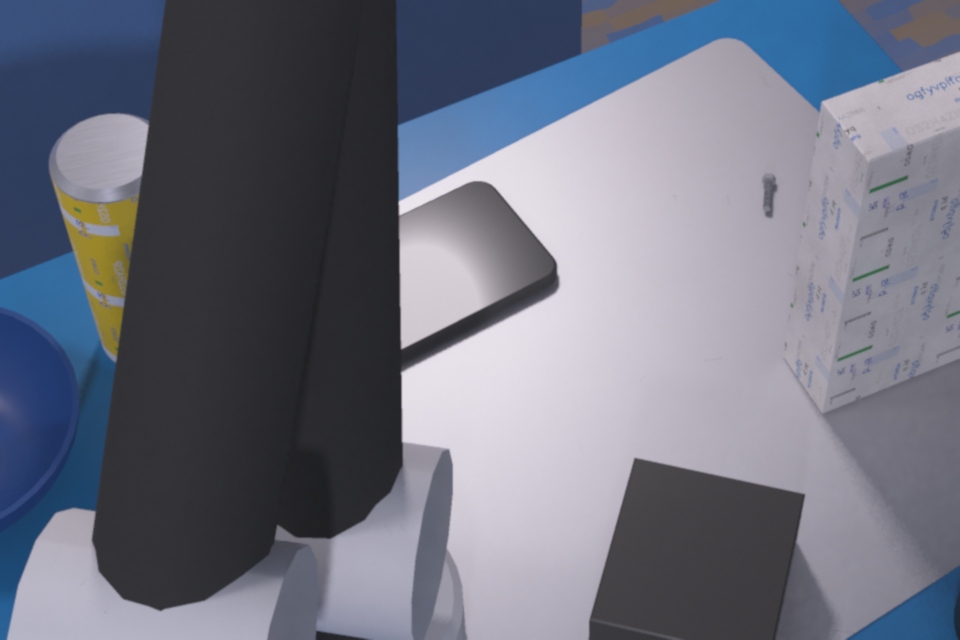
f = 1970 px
Q: Measure how far the spot at (554, 381) and the bolt @ (768, 184) are from each other.
A. 50.1 centimetres
B. 16.5 centimetres
C. 9.4 centimetres
D. 28.7 centimetres
A: B
Q: Looking at this photo, what's the depth of the bolt @ (768, 184)?
A. 38.1 centimetres
B. 62.4 centimetres
C. 23.3 centimetres
D. 102.0 centimetres
A: D
Q: Of the spot at (200, 54) and the spot at (504, 130), which has the smaller depth?
A. the spot at (504, 130)
B. the spot at (200, 54)
A: B
